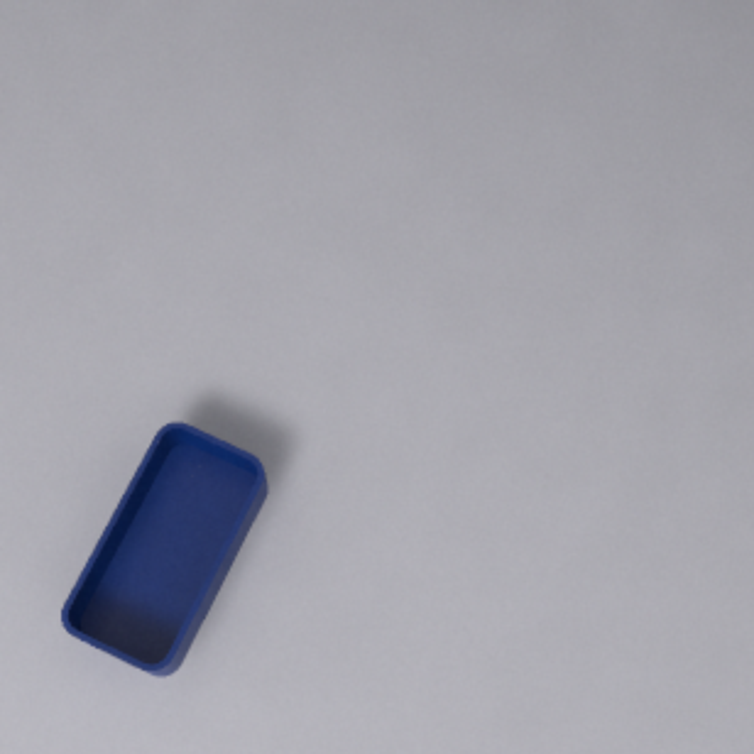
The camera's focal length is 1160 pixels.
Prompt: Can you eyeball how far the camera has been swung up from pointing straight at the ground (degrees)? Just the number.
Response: 19

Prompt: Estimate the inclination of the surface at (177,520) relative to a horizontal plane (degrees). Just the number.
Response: 0

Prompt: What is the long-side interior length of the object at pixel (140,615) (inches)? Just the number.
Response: 3

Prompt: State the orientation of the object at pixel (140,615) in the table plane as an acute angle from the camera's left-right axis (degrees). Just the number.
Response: 65

